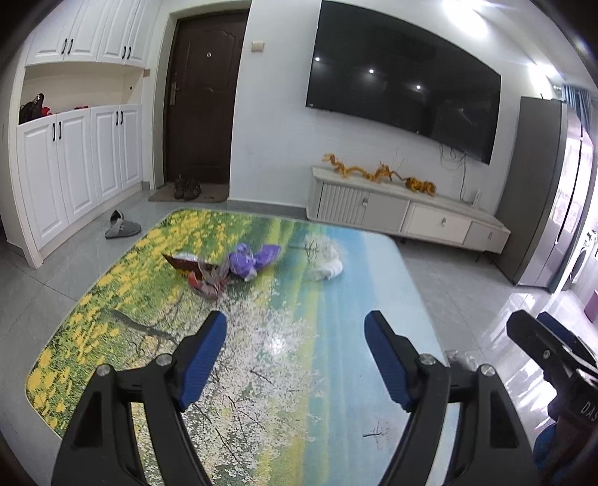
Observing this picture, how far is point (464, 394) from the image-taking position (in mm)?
54

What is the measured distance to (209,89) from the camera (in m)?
1.71

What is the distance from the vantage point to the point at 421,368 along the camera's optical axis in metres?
0.07

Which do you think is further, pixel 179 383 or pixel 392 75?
pixel 392 75

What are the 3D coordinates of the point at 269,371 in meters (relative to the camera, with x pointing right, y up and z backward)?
(-0.030, -0.136, -0.237)

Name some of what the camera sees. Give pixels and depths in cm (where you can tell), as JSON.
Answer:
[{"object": "red crumpled wrapper", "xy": [203, 274], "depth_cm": 31.1}, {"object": "white wad", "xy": [324, 262]}, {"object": "purple wrapper", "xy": [250, 260], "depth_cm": 35.8}]

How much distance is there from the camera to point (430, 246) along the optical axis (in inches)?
65.55

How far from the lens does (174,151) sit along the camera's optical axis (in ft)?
6.73

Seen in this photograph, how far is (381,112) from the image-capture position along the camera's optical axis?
1244mm

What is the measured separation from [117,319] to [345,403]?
322 millimetres

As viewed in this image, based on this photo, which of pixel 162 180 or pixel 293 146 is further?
pixel 162 180

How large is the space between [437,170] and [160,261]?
1.87m

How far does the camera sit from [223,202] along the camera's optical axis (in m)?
1.84

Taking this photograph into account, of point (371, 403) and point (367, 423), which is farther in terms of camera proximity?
point (371, 403)

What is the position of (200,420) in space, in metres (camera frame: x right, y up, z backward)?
(-0.095, -0.169, -0.169)

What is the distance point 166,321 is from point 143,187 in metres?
2.40

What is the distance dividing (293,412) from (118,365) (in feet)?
0.71

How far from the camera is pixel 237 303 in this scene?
0.32 m
